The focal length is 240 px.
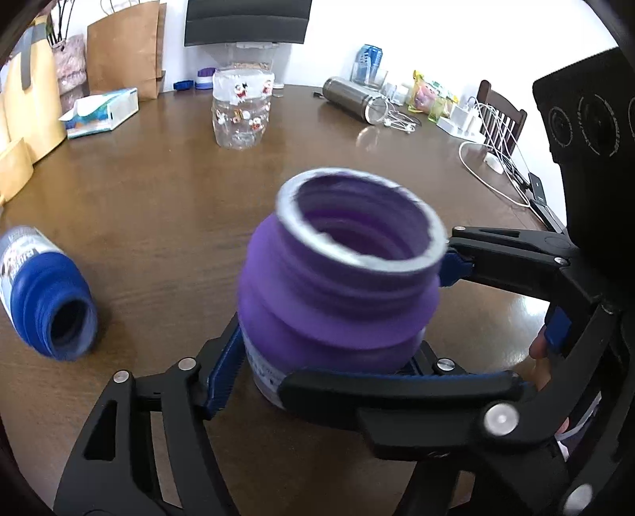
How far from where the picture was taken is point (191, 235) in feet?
0.548

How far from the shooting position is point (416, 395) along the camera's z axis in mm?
39

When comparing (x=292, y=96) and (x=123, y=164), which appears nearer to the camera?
(x=123, y=164)

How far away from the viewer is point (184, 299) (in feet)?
0.441

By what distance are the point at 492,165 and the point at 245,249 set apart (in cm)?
59.9

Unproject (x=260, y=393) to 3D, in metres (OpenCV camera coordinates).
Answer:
(-0.029, 0.073, 0.110)

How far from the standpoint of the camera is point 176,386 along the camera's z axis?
0.059 m

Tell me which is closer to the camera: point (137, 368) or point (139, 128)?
point (137, 368)

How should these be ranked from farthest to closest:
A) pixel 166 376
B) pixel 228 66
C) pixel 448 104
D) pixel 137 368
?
pixel 448 104
pixel 228 66
pixel 137 368
pixel 166 376

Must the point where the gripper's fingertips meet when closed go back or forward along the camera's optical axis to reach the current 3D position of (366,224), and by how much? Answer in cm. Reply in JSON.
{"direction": "back", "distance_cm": 5.3}

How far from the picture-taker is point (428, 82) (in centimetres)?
58.2

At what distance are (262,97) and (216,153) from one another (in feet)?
0.269

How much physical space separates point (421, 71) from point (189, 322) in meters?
0.927

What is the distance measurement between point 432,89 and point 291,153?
643 millimetres

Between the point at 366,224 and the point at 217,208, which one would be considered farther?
the point at 217,208

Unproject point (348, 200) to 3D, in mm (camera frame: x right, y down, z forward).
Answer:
(10, -16, 74)

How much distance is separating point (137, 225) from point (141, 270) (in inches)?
1.94

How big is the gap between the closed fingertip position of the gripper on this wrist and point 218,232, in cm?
10.0

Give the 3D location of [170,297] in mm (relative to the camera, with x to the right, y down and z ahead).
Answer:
(-92, 28, 133)

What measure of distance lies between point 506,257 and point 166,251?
0.204 m

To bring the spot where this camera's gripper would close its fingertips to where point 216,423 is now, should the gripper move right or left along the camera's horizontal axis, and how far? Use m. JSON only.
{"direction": "left", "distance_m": 0.051}

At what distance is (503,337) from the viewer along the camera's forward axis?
6.22 inches

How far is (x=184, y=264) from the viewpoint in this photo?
5.91 inches

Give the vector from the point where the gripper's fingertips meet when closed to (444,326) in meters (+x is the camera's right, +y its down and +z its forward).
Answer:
(0.095, 0.019, 0.027)

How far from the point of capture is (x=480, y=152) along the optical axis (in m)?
0.535

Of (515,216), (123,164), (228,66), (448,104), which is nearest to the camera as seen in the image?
(123,164)

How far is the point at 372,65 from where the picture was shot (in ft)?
1.697
